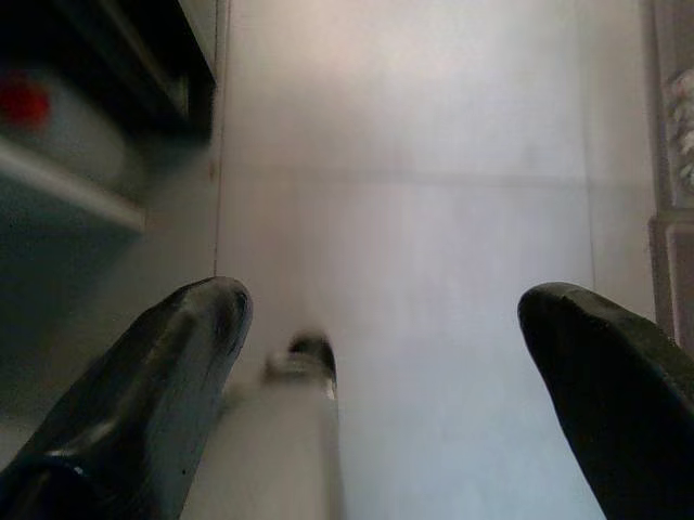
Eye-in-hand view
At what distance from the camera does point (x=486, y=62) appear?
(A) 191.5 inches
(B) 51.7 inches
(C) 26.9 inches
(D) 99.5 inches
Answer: (C)
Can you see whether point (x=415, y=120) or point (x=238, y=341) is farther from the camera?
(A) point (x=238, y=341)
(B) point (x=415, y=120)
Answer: (B)
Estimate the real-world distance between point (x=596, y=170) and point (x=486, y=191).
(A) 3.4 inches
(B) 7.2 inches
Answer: (B)
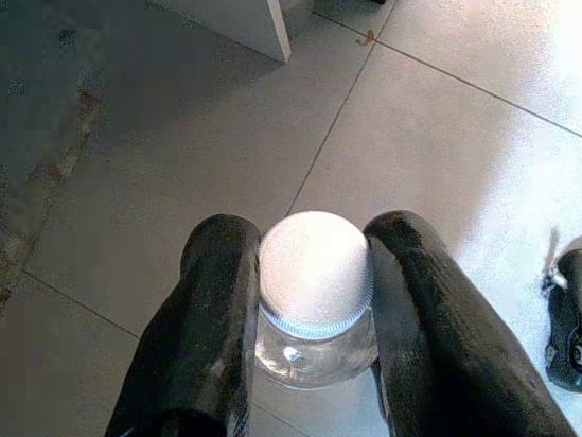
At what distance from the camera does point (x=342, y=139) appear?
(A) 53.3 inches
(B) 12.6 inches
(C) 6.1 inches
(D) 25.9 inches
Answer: (D)
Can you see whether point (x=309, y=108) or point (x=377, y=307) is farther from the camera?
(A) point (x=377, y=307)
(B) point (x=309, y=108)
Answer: (B)
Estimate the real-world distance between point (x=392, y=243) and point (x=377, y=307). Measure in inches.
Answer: 0.6 inches
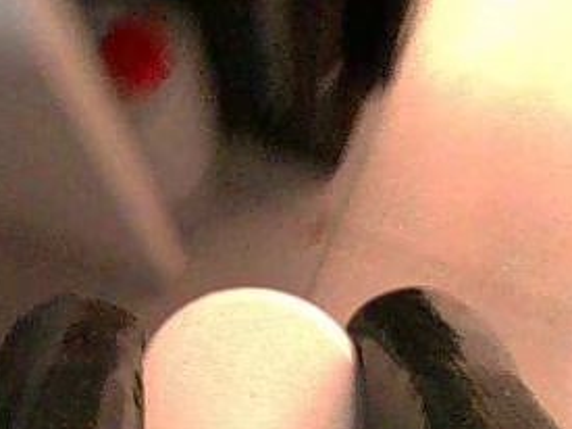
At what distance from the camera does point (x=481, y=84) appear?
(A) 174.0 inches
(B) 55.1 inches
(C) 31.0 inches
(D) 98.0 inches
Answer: (C)
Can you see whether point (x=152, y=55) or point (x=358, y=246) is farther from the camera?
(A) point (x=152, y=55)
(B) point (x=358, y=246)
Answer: (B)
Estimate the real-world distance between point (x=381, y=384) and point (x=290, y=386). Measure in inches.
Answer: 0.4 inches
